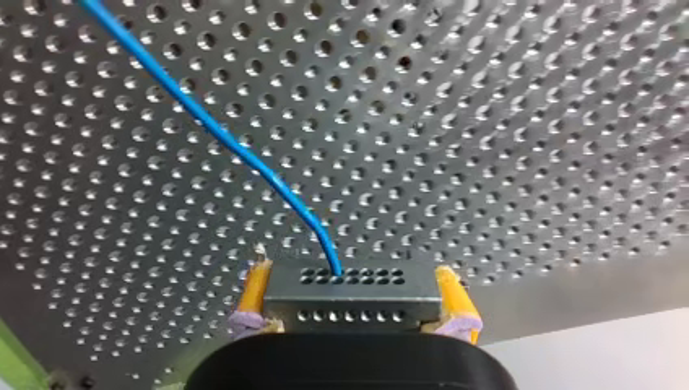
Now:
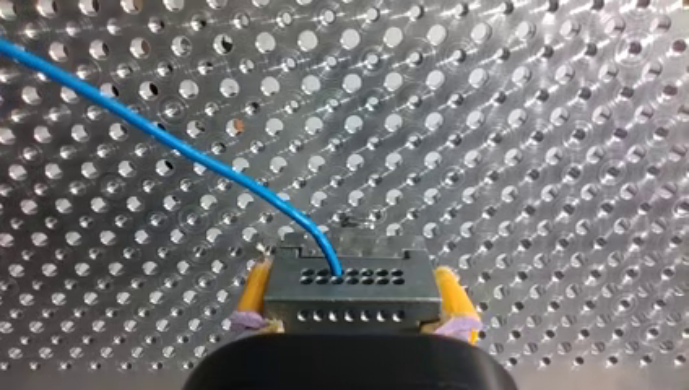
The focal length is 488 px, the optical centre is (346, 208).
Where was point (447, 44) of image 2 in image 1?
out of view
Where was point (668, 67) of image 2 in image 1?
out of view
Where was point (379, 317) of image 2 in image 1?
moved
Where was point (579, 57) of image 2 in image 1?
out of view
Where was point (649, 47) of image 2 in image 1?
out of view
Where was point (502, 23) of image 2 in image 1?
out of view
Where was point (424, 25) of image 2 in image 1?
out of view
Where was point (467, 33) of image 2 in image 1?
out of view
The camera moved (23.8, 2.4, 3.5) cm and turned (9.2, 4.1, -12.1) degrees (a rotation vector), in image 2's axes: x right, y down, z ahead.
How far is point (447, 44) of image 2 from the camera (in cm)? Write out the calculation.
Same point in image 1: out of view, so can't triangulate
Depth by eye ~ 22.3 cm
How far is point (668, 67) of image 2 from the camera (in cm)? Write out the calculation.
Same point in image 1: out of view, so can't triangulate
Depth by eye ~ 22.3 cm
